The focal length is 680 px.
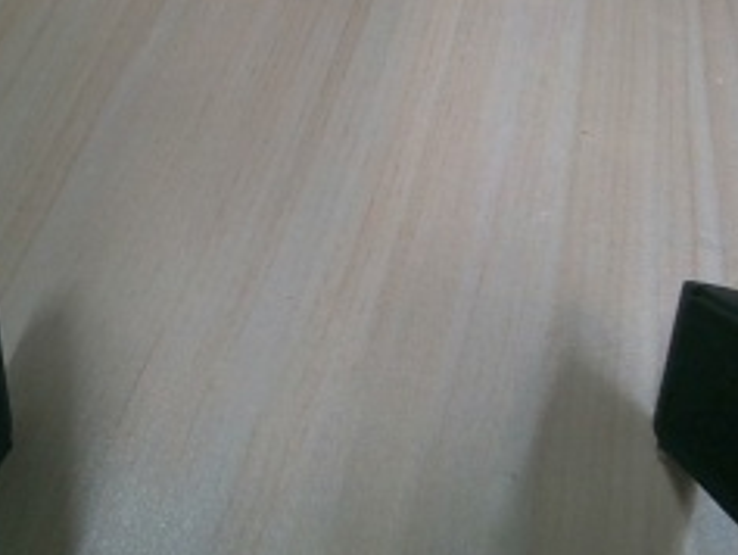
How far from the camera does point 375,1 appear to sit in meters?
0.137

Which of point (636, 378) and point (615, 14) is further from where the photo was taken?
point (615, 14)

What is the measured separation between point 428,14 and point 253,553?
105 mm

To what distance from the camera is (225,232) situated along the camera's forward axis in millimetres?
109

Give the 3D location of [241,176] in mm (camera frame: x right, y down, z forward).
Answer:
(-22, -17, 114)

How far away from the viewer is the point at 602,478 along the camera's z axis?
0.328 ft

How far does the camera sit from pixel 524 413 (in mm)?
103

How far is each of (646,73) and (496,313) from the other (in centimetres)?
6.2

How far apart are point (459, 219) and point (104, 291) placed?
0.059 meters

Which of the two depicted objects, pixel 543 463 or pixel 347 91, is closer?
pixel 543 463

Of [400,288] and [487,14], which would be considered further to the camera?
[487,14]

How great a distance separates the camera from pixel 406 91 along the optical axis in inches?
5.01

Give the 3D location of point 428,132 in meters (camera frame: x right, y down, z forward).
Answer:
(0.010, -0.026, 0.124)

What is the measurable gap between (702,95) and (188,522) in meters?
0.119

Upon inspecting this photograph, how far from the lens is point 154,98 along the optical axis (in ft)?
0.389

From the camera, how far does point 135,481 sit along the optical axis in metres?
0.089

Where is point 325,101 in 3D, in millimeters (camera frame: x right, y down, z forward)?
(-8, -32, 124)

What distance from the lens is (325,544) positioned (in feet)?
0.295

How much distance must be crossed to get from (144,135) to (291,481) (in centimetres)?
6.4

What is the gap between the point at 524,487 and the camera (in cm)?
9.8
